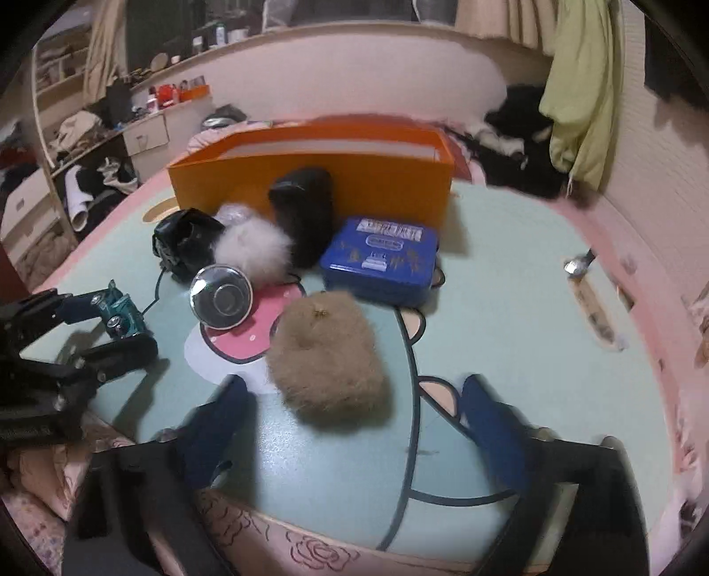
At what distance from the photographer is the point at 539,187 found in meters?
0.744

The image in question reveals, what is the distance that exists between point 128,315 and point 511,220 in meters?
0.333

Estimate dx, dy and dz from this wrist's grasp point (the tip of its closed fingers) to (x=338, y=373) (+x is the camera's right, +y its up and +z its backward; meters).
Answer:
(-0.007, 0.010, 0.031)

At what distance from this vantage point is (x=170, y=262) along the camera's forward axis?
6.30 inches

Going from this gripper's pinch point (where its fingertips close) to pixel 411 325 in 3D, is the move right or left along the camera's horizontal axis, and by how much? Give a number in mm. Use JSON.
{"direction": "right", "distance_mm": 30}

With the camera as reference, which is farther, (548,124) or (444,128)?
(444,128)

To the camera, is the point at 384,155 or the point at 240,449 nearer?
the point at 240,449

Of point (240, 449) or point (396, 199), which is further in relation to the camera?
point (396, 199)

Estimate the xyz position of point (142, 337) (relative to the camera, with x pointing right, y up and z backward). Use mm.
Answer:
(-111, -19, -111)

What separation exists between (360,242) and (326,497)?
138mm

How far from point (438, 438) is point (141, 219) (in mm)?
393

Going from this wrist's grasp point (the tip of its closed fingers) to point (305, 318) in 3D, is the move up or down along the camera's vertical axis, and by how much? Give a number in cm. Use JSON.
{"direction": "up", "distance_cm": 2.9}

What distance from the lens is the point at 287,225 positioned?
15.7 cm

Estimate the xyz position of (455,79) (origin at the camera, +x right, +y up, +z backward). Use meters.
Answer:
(0.486, 1.061, -0.926)

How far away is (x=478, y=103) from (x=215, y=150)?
133.6 cm

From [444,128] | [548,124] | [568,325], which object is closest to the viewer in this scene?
[568,325]

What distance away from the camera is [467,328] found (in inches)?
5.72

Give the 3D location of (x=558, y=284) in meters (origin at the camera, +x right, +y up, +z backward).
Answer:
(0.161, 0.013, -0.173)

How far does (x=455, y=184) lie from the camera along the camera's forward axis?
0.970 feet

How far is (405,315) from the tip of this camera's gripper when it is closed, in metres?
0.046

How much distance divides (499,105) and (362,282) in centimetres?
144.0

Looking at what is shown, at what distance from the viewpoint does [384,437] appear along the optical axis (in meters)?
0.103

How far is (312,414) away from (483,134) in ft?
4.241

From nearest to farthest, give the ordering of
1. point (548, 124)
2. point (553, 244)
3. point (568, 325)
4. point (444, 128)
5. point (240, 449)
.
1. point (240, 449)
2. point (568, 325)
3. point (553, 244)
4. point (548, 124)
5. point (444, 128)

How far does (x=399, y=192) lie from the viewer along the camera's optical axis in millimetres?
174

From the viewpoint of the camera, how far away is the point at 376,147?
0.259 m

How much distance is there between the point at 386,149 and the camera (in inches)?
10.12
